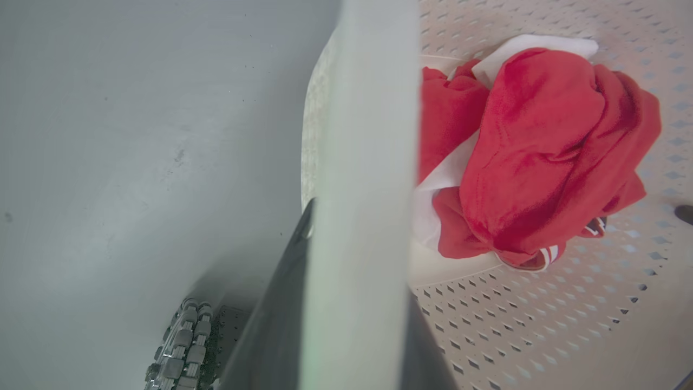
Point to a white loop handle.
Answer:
(367, 135)

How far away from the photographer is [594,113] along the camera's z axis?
158 mm
